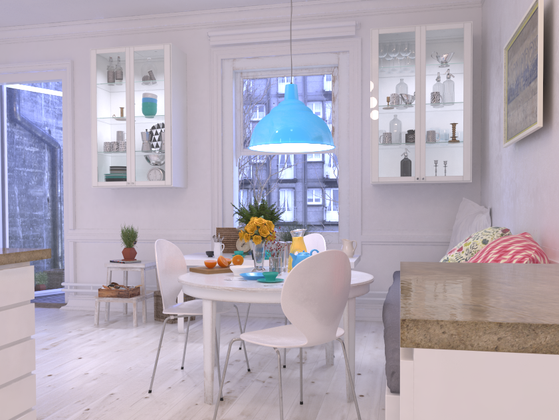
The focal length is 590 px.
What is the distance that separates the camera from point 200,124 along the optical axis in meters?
5.78

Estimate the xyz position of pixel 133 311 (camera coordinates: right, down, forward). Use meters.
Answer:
(-1.27, 0.89, 5.09)

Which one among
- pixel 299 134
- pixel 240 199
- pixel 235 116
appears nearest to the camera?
pixel 299 134

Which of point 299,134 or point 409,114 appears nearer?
point 299,134

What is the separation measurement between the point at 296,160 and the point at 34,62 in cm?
410

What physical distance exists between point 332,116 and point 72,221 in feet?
9.36

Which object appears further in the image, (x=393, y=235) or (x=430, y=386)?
(x=393, y=235)

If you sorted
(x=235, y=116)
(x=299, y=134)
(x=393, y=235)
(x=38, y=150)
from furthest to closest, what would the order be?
1. (x=38, y=150)
2. (x=235, y=116)
3. (x=393, y=235)
4. (x=299, y=134)

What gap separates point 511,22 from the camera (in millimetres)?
3871

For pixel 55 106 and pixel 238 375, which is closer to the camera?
pixel 238 375

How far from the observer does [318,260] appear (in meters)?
2.47

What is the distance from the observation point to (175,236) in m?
5.80

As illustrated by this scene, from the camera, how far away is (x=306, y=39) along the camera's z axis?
5565 millimetres

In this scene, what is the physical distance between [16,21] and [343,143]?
353cm

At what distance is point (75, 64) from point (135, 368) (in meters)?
3.60

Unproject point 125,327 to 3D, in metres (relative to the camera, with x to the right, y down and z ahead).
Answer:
(-1.34, 1.02, 5.08)

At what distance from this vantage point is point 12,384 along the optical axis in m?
2.38

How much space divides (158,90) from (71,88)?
117 centimetres

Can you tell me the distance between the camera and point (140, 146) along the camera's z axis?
18.0ft

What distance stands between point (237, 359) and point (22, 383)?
175 centimetres

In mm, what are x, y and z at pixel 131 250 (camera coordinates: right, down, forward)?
(-1360, 373, 5389)

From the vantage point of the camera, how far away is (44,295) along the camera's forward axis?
6.87m

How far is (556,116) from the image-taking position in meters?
2.74
